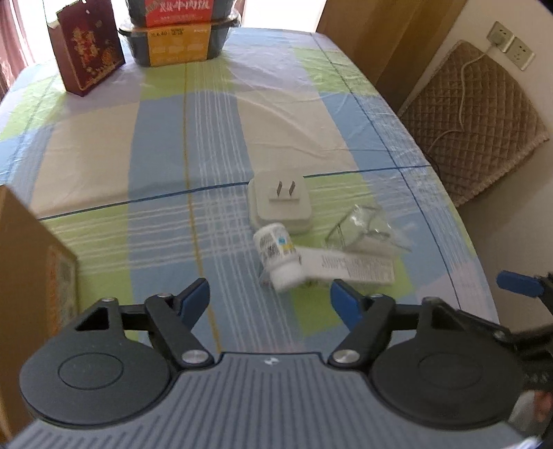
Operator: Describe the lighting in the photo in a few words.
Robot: Bright, with soft reflections on the table.
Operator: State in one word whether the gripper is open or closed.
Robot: Open
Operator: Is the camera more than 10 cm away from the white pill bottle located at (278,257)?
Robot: Yes.
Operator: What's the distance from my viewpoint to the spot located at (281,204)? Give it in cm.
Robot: About 25.0 cm from the camera.
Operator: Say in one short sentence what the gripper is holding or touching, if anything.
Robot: The gripper isn't holding anything.
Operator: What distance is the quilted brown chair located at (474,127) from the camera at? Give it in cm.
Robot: I'd say 56.0 cm.
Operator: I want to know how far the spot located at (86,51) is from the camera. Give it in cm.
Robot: It's 25.1 cm away.
